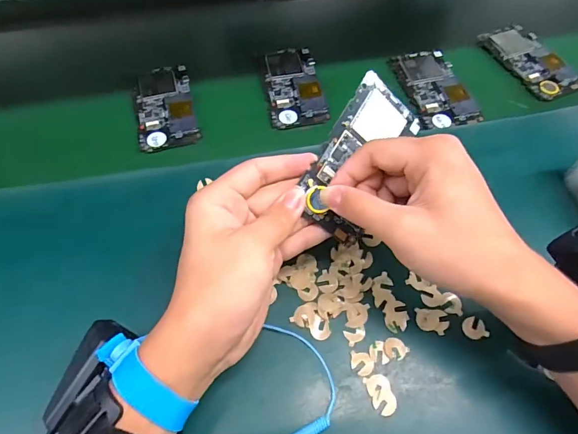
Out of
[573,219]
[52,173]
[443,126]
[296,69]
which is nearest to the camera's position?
[573,219]

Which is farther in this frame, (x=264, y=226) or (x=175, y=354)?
(x=264, y=226)

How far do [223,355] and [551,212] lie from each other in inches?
13.25

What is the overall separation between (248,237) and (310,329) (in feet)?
0.400

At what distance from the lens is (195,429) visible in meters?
0.289

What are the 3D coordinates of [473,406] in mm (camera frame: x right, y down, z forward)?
(139, 142, 296)

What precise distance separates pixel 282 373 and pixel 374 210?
148 millimetres

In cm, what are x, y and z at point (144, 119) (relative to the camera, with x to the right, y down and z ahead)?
(-16.0, -10.8, 43.6)

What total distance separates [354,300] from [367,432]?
0.318 feet

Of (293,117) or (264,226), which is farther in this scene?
(293,117)

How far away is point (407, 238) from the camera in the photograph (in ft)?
0.771

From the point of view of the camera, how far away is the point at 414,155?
244mm

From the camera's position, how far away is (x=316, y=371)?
0.304 m

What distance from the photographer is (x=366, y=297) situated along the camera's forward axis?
1.084ft

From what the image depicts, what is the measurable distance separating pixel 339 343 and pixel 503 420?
131mm

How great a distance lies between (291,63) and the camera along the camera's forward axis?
0.477 meters

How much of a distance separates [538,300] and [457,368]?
11.3cm

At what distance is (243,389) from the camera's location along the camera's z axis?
11.70 inches

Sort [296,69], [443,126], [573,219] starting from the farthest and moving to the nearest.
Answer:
1. [296,69]
2. [443,126]
3. [573,219]

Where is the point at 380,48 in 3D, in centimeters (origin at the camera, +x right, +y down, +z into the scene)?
(23.1, -42.8, 99.9)

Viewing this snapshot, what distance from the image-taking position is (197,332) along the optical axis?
22.5 centimetres

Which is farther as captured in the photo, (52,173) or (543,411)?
(52,173)

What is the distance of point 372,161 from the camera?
0.871 ft
